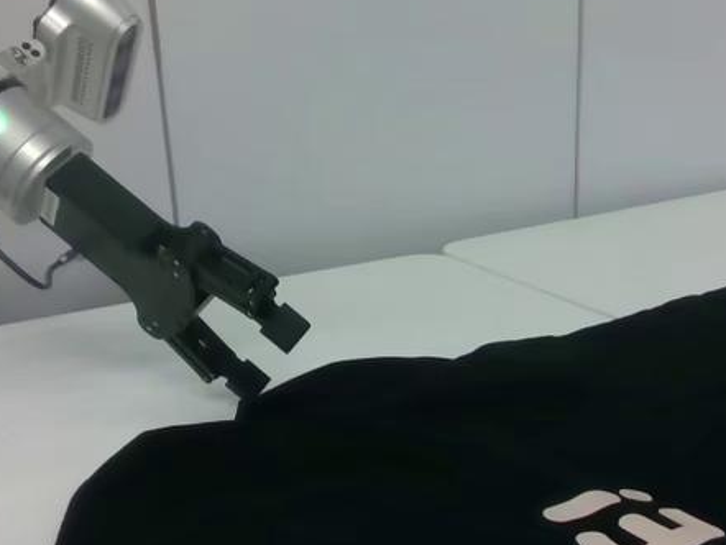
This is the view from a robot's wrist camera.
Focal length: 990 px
Q: Estimate depth: the spot at (18, 332).
1. 35 cm
2. 72 cm
3. 148 cm
A: 2
Q: Does the spot at (700, 135) lie farther from the camera than the spot at (335, 332)?
1. No
2. Yes
A: 2
Q: The spot at (284, 266) vs the spot at (649, 192): is the first one nearer the camera?
1. No
2. Yes
A: 2
Q: I'd like the distance from the camera to the spot at (61, 347).
1. 68 cm
2. 146 cm
3. 32 cm
A: 1
Q: What's the z-distance of the spot at (36, 522) from the camera?
1. 45 cm
2. 69 cm
A: 1
